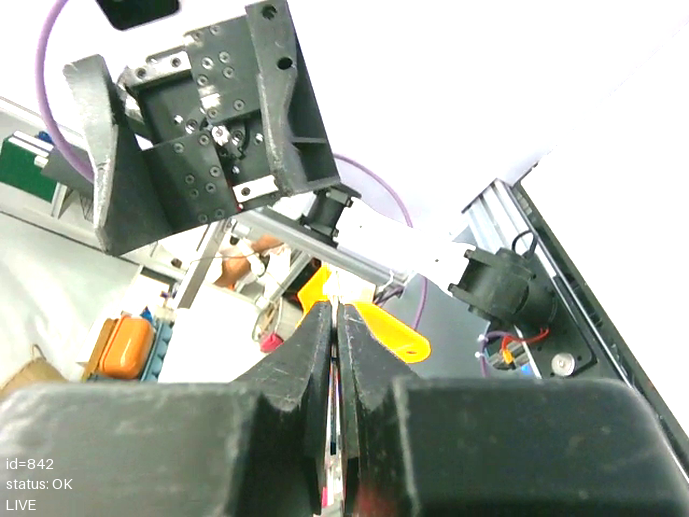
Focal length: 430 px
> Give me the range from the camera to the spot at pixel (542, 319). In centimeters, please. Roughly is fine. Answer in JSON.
{"answer_cm": 54}
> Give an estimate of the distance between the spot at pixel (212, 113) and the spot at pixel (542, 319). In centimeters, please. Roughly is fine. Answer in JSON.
{"answer_cm": 48}
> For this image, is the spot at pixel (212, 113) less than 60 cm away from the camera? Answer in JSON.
{"answer": true}
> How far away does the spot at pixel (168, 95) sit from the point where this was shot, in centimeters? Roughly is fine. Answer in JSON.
{"answer_cm": 24}
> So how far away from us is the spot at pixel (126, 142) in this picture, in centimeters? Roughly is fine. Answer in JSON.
{"answer_cm": 20}
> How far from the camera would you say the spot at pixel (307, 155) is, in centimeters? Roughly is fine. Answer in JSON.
{"answer_cm": 22}
